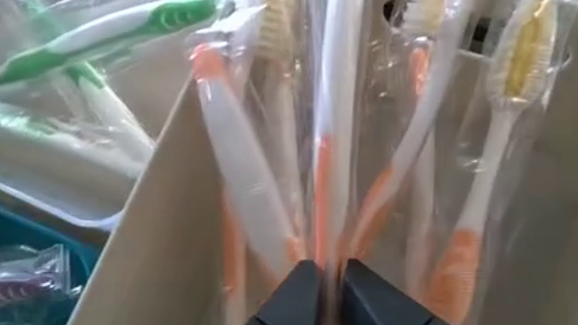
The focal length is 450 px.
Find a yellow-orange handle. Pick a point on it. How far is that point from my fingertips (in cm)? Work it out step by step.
Where the fingertips would meet: at (334, 275), depth ≈ 10.9 cm
Yellow-orange handle: at (447, 297), depth ≈ 12.6 cm
Ahead = object depth - fingertip depth = 12.6 - 10.9 = 1.7 cm
Right of the fingertips ≈ 3.3 cm
Down from the fingertips ≈ 0.9 cm
Straight-line distance = √(ahead² + right² + down²) = √(1.7² + 3.3² + 0.9²) = 3.8 cm
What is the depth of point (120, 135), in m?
0.197
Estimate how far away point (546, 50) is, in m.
0.120
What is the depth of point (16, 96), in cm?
19.4
